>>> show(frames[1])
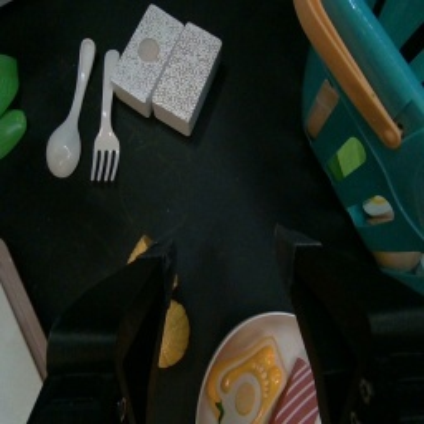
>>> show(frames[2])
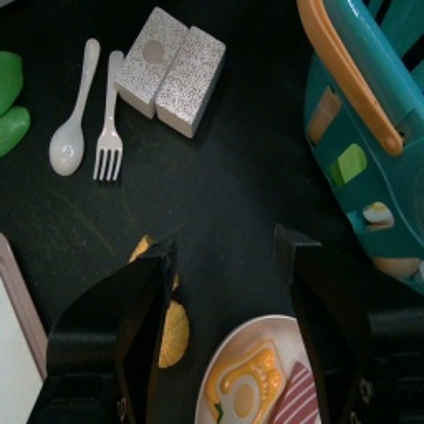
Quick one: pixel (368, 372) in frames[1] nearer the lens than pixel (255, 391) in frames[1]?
yep
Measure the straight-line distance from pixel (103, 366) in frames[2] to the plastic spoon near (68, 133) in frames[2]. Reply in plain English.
The distance of pixel (103, 366) in frames[2] from the plastic spoon near (68, 133) in frames[2] is about 20.6 cm.
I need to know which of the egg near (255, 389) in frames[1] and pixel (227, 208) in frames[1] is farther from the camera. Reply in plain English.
Measured from the camera, the farther of the egg near (255, 389) in frames[1] and pixel (227, 208) in frames[1] is pixel (227, 208) in frames[1].
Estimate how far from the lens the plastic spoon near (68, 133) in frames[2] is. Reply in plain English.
The range from the camera to the plastic spoon near (68, 133) in frames[2] is 23.0 cm.
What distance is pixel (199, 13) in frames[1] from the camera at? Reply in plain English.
Along the camera's viewing axis, pixel (199, 13) in frames[1] is 26.6 cm out.
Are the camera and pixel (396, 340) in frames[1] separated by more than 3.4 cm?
yep
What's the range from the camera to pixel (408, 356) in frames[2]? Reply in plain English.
Measured from the camera, pixel (408, 356) in frames[2] is 7.0 cm away.
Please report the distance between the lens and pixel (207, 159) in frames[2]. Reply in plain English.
From where the picture was taken, pixel (207, 159) in frames[2] is about 24.4 cm away.
